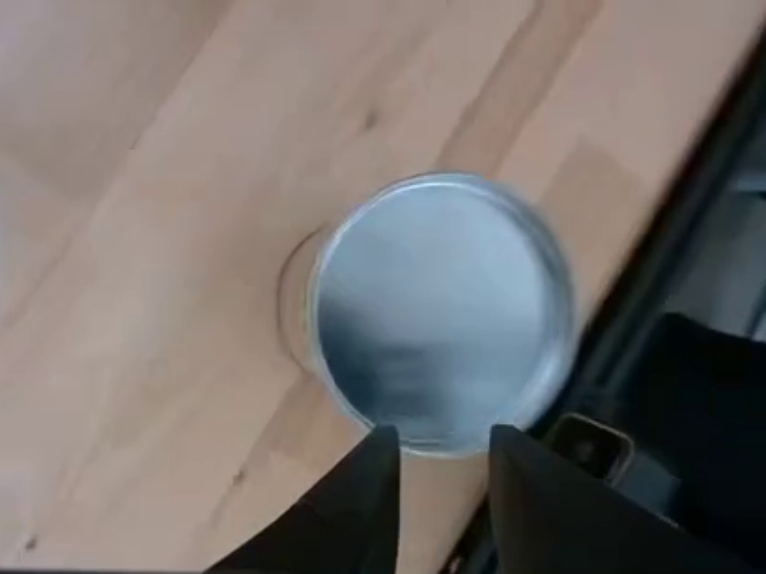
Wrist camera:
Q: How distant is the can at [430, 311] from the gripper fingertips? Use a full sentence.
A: The gap from the gripper tips to the can at [430, 311] is around 5.0 centimetres.
